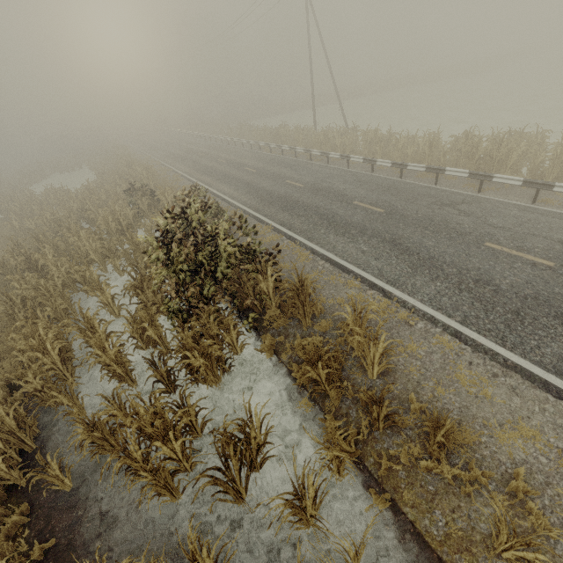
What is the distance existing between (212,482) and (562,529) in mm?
4987

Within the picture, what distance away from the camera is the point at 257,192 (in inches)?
666

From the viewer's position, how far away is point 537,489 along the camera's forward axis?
4312 millimetres

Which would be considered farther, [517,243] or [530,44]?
[530,44]

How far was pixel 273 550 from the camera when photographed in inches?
179

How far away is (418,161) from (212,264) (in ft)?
47.9

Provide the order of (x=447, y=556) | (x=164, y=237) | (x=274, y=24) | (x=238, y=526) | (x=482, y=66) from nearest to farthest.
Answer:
(x=447, y=556)
(x=238, y=526)
(x=164, y=237)
(x=482, y=66)
(x=274, y=24)

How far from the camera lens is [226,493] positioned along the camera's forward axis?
454 centimetres

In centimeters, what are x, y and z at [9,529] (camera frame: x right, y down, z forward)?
(-495, 450, 512)

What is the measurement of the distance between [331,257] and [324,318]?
2911 mm

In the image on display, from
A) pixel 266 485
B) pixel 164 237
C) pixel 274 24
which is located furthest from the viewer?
pixel 274 24

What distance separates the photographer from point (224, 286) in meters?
7.88

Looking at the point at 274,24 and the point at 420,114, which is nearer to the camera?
the point at 420,114

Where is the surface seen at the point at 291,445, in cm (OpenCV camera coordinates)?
(21, 339, 582)

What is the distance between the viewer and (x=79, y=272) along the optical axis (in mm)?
10672

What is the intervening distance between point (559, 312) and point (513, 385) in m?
2.42

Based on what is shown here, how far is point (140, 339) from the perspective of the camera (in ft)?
27.0

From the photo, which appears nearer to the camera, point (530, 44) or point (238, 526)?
point (238, 526)

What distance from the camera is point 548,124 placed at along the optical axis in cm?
2080
